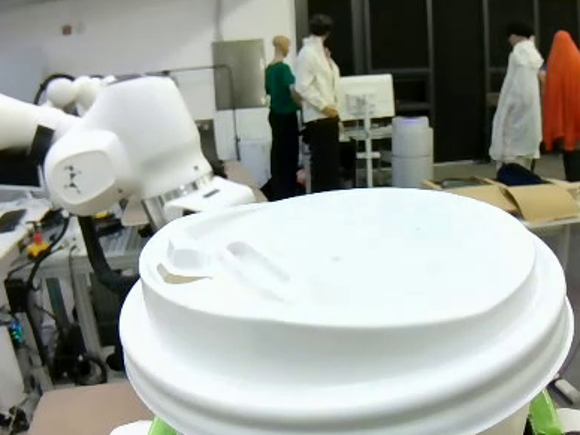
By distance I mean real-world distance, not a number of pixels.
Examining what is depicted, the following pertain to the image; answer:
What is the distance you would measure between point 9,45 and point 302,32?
356.0cm

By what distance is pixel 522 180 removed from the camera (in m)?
1.919

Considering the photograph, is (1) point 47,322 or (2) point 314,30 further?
(2) point 314,30

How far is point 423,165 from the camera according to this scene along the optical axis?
4784 millimetres

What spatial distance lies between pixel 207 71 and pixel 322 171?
2.424m

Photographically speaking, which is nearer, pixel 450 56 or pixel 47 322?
pixel 47 322

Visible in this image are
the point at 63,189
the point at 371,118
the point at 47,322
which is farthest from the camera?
the point at 371,118

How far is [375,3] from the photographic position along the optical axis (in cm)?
619.6

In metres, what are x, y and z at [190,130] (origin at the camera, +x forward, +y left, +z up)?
(0.579, 0.108, 0.093)

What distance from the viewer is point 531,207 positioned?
1758mm

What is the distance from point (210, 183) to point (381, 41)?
621.4 cm

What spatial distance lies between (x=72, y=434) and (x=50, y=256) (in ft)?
4.780

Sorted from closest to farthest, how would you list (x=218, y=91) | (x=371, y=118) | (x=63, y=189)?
1. (x=63, y=189)
2. (x=371, y=118)
3. (x=218, y=91)

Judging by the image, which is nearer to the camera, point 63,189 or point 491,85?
point 63,189

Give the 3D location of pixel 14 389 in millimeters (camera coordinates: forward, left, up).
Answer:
(2250, 1304, -791)

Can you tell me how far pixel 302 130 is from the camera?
4.602 metres

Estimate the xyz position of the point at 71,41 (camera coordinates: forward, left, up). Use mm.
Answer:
(5885, 2608, 2075)

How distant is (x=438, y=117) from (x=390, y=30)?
123.8 centimetres

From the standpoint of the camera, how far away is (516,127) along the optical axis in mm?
3391

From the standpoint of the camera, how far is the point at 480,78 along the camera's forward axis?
6545mm

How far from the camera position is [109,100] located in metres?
0.538

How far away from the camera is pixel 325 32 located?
165.79 inches

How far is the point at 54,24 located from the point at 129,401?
6076 mm
